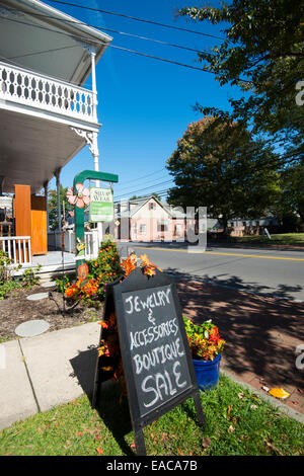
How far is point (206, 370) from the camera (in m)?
2.309
